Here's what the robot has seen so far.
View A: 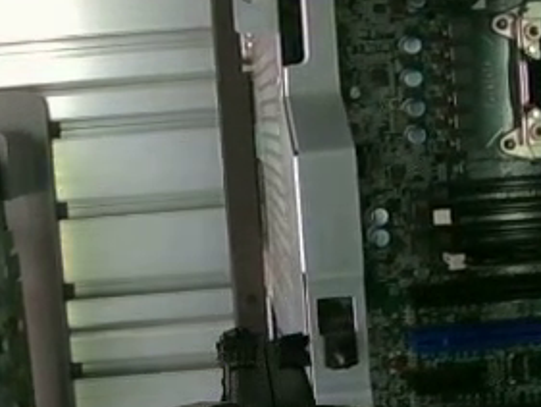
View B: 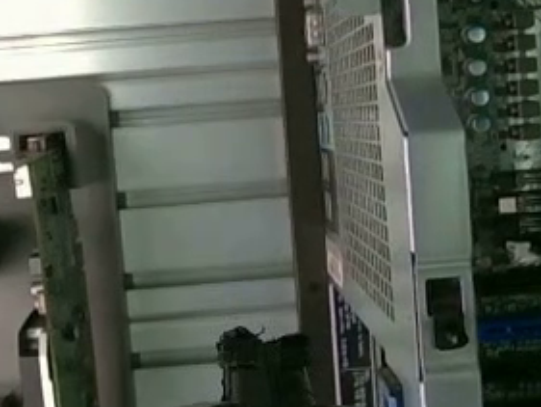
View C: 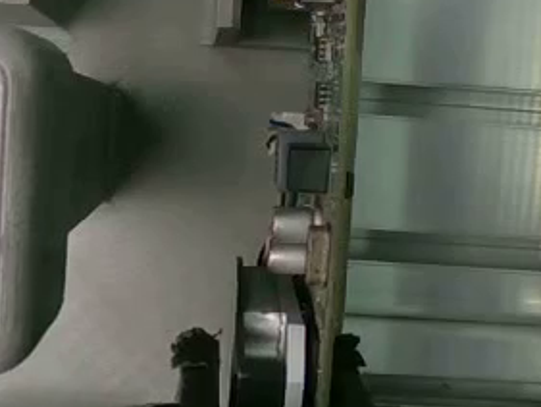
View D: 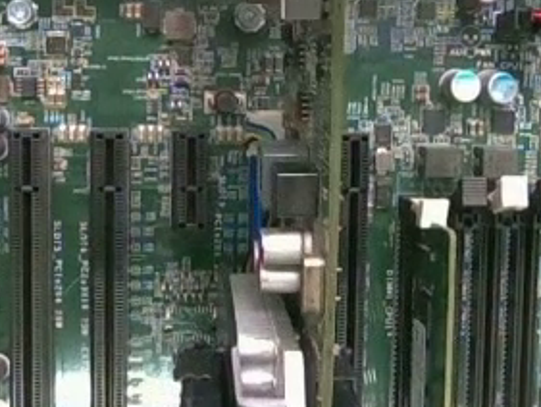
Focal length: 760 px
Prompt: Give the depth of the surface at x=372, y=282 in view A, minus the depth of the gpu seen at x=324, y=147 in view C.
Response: 236 mm

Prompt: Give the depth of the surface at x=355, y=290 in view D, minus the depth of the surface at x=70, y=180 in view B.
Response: -120 mm

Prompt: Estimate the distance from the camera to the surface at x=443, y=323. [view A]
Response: 367 mm

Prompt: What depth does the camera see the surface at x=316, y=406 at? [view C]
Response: 127 mm

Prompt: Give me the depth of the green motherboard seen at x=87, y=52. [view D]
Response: 189 mm

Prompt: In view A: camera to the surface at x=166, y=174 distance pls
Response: 368 mm

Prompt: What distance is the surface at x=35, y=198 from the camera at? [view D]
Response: 190 mm

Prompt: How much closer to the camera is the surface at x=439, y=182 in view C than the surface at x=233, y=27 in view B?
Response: 152 mm

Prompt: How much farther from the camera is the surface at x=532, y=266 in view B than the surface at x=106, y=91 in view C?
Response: 189 mm

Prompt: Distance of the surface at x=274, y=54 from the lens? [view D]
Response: 196 mm

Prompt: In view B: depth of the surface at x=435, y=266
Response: 211 mm

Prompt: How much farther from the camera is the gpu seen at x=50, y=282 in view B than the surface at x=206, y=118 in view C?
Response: 94 mm

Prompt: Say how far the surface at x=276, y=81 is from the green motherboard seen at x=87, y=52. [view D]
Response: 49 mm

